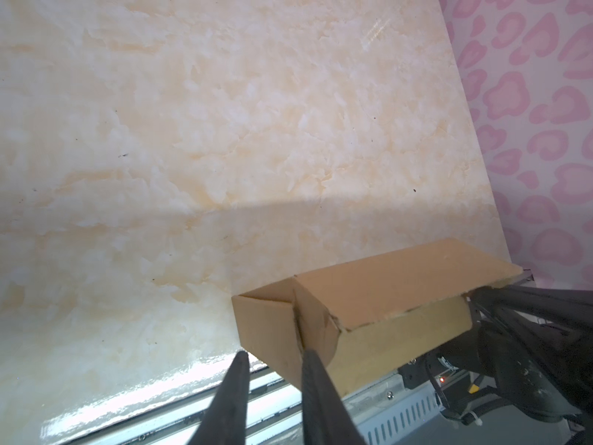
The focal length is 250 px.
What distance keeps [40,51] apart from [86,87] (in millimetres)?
48

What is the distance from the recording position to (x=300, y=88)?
0.374 meters

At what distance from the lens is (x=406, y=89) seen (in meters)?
0.499

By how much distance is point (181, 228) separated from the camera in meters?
0.260

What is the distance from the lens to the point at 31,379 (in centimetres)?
18.4

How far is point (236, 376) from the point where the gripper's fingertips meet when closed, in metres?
0.021

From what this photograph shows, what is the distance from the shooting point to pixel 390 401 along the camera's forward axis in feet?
1.129

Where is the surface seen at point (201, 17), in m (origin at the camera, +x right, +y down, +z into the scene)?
(-0.126, -0.252, 0.316)

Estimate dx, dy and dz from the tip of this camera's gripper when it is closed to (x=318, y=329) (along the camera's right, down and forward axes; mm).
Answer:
(19, 2, 36)

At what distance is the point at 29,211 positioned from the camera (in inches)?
7.91

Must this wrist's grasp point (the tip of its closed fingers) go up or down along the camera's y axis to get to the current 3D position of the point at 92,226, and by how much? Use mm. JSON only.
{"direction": "up", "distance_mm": 46}

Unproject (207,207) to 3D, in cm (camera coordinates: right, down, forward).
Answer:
(-10.2, -1.6, 27.7)

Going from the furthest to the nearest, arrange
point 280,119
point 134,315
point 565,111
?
point 565,111, point 280,119, point 134,315

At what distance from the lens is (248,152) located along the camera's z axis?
31.4cm

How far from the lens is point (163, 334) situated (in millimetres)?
234

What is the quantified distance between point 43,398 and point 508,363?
1.461ft

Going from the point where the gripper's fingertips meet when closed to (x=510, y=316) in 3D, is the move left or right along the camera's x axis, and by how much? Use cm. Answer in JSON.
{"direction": "right", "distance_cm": 16.4}

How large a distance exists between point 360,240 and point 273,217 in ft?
0.460

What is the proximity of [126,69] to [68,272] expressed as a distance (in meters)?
0.209

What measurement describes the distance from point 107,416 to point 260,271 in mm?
183

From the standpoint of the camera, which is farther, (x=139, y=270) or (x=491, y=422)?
(x=491, y=422)

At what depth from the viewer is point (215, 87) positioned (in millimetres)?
308

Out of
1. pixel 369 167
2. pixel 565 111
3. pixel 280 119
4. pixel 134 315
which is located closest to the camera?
pixel 134 315

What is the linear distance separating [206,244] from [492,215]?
584mm

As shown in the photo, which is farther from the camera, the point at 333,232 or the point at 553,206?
the point at 553,206

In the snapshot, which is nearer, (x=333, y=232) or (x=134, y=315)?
(x=134, y=315)

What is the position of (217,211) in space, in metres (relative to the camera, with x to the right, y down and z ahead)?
(-0.092, -0.012, 0.282)
